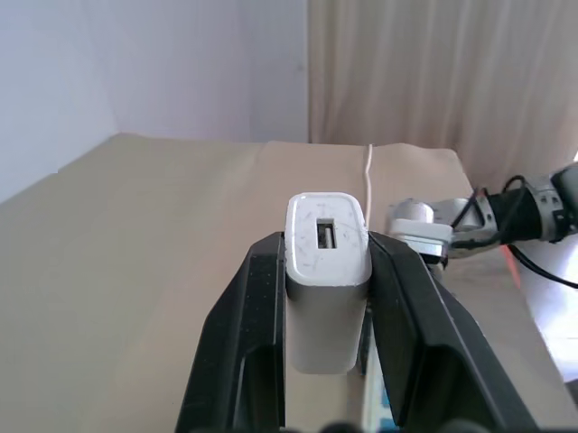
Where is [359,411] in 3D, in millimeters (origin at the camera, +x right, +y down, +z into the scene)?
(57, 153, 280)

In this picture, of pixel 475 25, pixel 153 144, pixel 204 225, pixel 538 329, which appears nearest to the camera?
pixel 538 329

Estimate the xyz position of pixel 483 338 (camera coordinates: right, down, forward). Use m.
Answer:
(0.034, 0.021, 0.062)

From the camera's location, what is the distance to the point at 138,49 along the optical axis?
883mm

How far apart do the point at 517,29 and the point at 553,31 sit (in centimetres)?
11.6

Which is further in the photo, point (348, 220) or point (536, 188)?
point (536, 188)

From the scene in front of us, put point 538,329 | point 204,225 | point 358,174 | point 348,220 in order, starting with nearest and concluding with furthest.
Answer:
point 348,220 → point 538,329 → point 204,225 → point 358,174

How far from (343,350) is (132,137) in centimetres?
89.1

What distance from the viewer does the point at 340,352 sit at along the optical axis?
0.102 m

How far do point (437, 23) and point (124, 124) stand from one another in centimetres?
113.2

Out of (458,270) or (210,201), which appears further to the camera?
(210,201)

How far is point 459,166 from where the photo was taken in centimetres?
64.7

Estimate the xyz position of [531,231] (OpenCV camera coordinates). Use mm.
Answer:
(243, 12, 350)

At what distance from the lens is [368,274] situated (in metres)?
0.085

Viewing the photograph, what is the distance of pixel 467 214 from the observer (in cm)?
37.3

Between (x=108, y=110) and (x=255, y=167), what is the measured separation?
419 millimetres

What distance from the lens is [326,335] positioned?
0.316ft

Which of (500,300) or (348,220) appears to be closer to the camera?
(348,220)

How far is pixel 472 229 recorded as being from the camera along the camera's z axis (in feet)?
1.194

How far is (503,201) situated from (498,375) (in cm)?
36.0

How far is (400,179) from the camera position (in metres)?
0.608

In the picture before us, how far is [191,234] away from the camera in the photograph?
0.493 meters
